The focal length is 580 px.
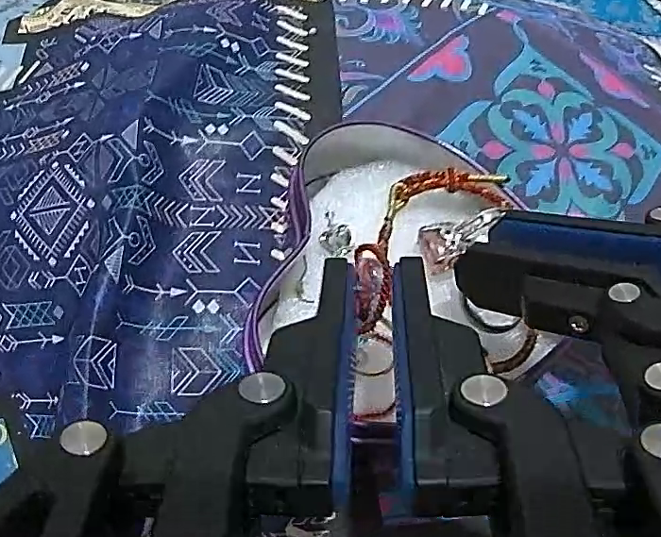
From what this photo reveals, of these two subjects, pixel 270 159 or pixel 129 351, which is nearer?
pixel 129 351

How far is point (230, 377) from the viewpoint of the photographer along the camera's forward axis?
6.61 inches

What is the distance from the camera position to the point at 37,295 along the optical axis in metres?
0.17

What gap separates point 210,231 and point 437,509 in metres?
0.13

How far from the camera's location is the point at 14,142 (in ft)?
0.66

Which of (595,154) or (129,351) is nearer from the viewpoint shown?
(129,351)

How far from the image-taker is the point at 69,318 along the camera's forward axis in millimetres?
170

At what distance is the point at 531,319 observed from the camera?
0.417 ft

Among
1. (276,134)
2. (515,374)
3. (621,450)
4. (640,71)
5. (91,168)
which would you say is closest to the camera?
(621,450)

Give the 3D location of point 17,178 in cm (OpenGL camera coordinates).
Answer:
(-11.2, 2.6, -18.5)

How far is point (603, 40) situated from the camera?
0.27 meters

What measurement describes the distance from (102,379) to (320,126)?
0.383 feet

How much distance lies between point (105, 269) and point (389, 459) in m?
0.10

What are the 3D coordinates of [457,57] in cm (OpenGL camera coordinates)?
(5.5, 9.0, -23.3)

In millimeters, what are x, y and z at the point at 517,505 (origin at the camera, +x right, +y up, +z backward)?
(21, -30, -63)

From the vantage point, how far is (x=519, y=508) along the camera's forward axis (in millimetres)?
63

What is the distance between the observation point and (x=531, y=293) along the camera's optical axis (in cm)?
12.6

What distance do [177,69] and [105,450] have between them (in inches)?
6.46

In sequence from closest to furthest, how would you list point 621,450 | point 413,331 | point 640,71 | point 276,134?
point 621,450 → point 413,331 → point 276,134 → point 640,71

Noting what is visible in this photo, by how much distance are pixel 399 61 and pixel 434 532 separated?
178mm

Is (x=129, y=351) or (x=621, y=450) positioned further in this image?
(x=129, y=351)

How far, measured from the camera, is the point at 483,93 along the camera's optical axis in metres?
0.23

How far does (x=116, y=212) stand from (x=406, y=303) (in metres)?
0.11
